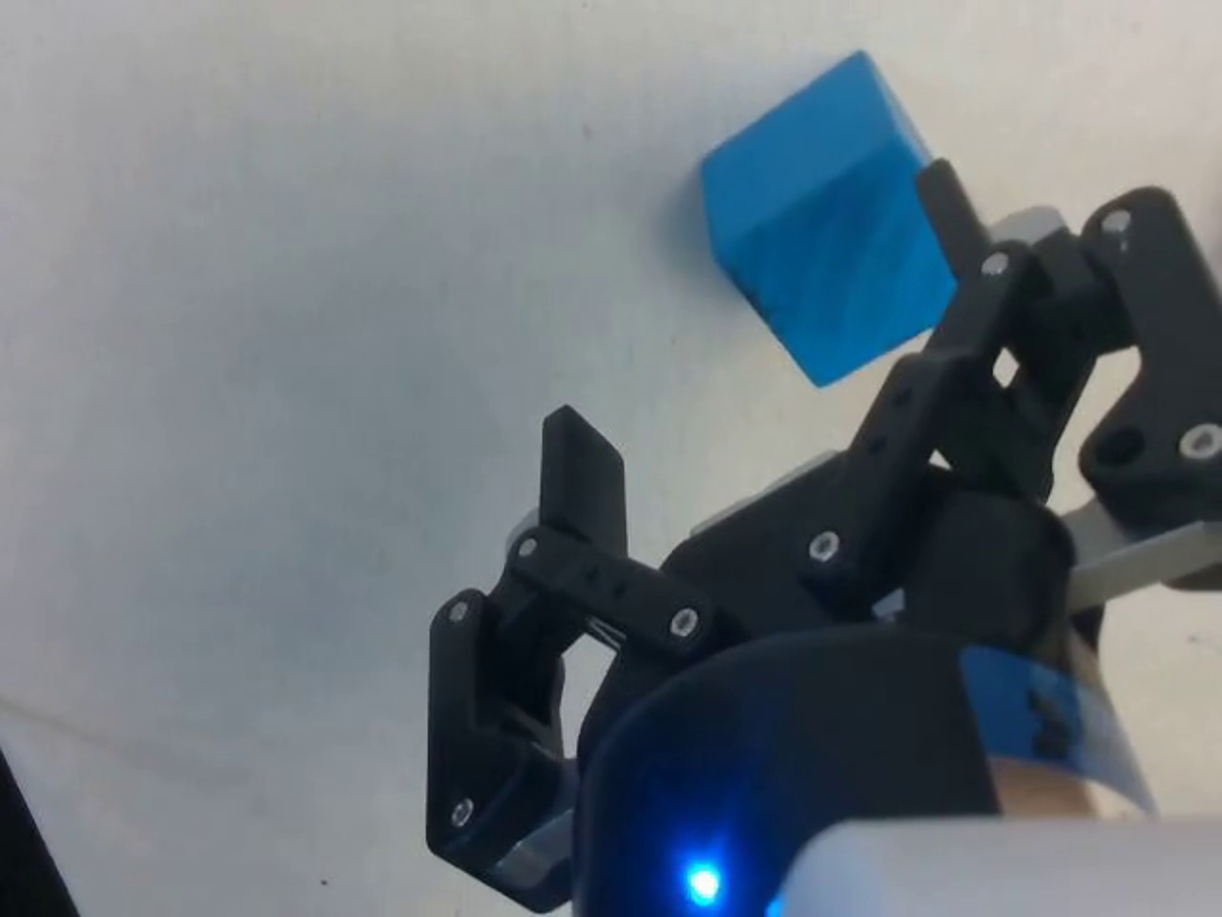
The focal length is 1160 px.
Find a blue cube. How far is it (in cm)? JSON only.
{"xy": [821, 234], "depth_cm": 26.4}
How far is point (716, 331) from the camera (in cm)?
34.2
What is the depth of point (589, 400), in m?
0.359
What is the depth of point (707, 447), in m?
0.371
